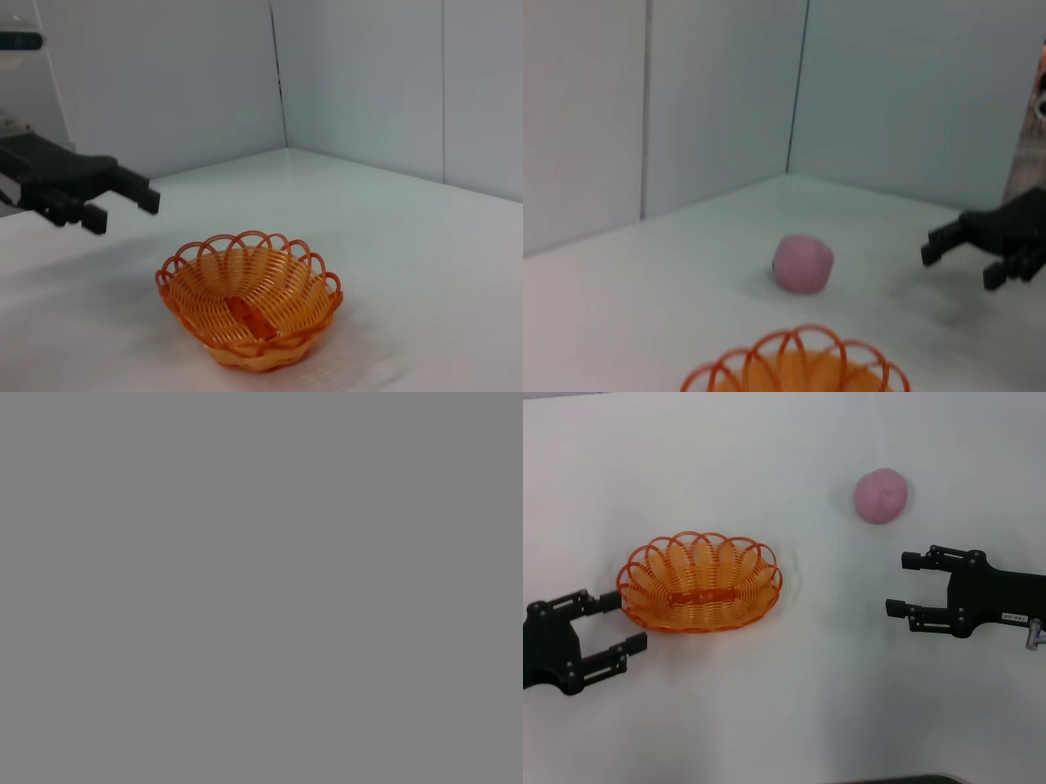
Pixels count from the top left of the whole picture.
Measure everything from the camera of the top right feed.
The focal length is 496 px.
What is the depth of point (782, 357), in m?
0.314
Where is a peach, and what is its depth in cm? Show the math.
Pixel: (803, 262)
Opposite edges: (792, 292), (811, 236)
Span in pixels = √((811 − 792)² + (292 − 236)²) = 59 px
Physical span ≈ 5.4 cm
Distance from the camera = focal length × physical span ÷ span in pixels = 496 × 5.4 ÷ 59 = 45.4 cm
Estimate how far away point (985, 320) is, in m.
0.450
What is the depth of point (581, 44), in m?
0.457
